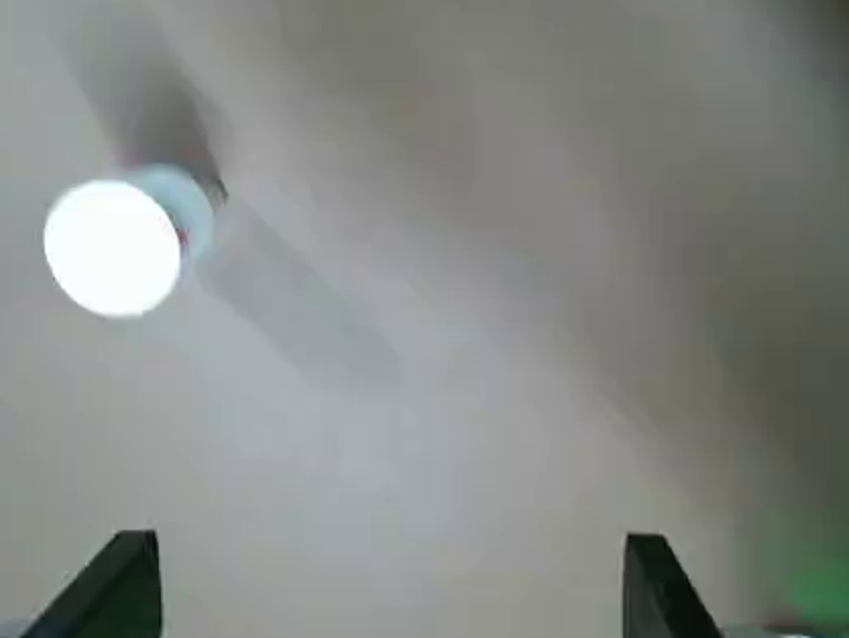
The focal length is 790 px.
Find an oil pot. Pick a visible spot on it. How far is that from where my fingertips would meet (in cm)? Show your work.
Where the fingertips would meet: at (397, 545), depth: about 15.6 cm
Oil pot: at (115, 247), depth: about 36.0 cm
Ahead = object depth - fingertip depth = 36.0 - 15.6 = 20.4 cm
Right of the fingertips: about -14.0 cm
Down from the fingertips: about -6.9 cm
Total distance = sqrt(ahead^2 + right^2 + down^2) = sqrt(20.4^2 + (-14.0)^2 + (-6.9)^2) = 25.7 cm
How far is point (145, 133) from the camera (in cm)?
52.1
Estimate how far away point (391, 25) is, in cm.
52.9
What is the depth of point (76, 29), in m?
0.501
